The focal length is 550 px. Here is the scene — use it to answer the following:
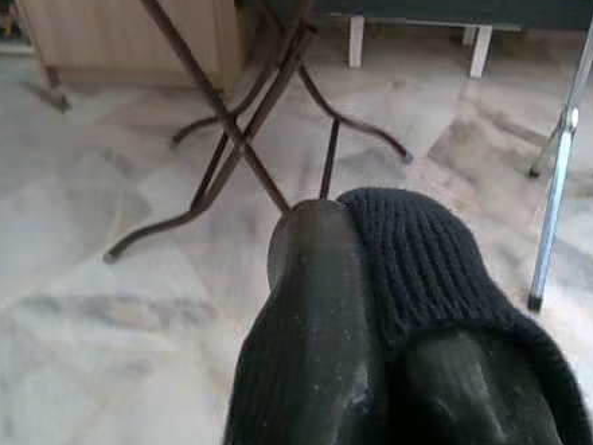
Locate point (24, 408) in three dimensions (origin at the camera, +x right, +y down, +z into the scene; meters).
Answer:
(-0.433, 0.296, 0.916)

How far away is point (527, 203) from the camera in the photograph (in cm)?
125.0

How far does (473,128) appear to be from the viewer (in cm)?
147.4

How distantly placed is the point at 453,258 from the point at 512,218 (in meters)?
1.236

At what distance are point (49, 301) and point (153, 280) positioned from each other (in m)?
0.193

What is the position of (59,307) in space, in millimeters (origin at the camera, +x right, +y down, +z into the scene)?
(-440, 157, 1054)

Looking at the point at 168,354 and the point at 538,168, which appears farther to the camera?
the point at 538,168

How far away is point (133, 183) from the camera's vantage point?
1.314 meters

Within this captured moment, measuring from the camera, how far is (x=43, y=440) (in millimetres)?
878

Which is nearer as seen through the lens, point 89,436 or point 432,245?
point 432,245

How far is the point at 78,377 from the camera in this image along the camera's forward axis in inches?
37.42

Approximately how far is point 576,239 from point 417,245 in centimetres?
124.2

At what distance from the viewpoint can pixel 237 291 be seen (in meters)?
1.077

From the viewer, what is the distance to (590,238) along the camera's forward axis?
1167 mm

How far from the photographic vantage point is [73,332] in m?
1.014

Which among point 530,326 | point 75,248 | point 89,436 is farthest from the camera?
point 75,248

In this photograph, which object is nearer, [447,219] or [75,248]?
[447,219]

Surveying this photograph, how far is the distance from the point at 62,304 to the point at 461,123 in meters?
1.091

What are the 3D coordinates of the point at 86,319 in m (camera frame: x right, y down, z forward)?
(-0.382, 0.176, 1.032)

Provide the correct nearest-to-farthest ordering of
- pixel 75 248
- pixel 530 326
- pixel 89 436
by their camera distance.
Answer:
pixel 530 326 → pixel 89 436 → pixel 75 248

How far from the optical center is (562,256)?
1.129 metres

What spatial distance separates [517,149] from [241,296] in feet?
2.739

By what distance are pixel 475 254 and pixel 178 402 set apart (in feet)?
2.987
